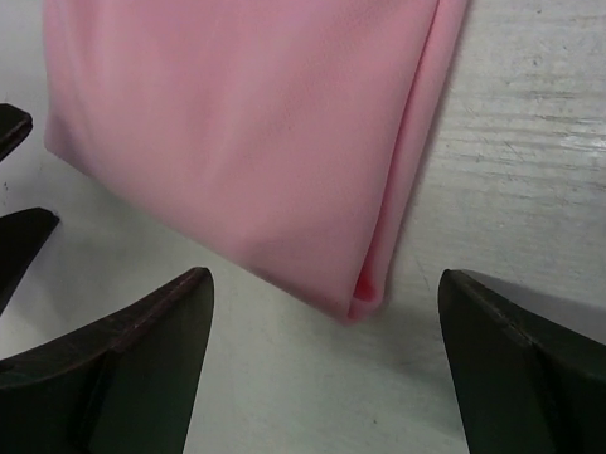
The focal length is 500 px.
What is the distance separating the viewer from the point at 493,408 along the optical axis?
0.324 feet

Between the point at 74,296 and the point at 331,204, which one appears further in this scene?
the point at 74,296

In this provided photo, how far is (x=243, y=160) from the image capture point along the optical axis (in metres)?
0.170

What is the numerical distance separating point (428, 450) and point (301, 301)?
0.063 m

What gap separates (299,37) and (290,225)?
2.41 inches

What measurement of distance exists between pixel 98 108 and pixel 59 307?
130mm

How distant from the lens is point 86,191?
25.8 cm

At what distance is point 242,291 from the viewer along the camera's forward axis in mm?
199

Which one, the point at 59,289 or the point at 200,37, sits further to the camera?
the point at 59,289

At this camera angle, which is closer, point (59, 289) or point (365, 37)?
point (365, 37)

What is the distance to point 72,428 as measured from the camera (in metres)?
0.073

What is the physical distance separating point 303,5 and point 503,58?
0.214 feet

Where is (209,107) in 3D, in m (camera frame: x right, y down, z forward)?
(-0.033, -0.043, 0.178)

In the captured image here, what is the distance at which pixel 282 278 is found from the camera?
0.560 feet

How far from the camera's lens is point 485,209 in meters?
0.142

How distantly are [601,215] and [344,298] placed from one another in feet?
0.254

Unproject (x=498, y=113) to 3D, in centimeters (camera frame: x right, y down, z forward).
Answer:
(5.6, -3.2, 13.8)

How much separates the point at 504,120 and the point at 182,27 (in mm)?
122

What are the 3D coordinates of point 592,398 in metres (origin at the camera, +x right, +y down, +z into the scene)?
(0.036, 0.021, 0.060)

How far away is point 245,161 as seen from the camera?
17.0 centimetres

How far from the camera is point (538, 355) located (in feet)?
0.262

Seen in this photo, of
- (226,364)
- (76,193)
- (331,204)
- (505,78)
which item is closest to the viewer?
(505,78)

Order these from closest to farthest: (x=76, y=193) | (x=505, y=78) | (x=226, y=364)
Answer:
(x=505, y=78) → (x=226, y=364) → (x=76, y=193)
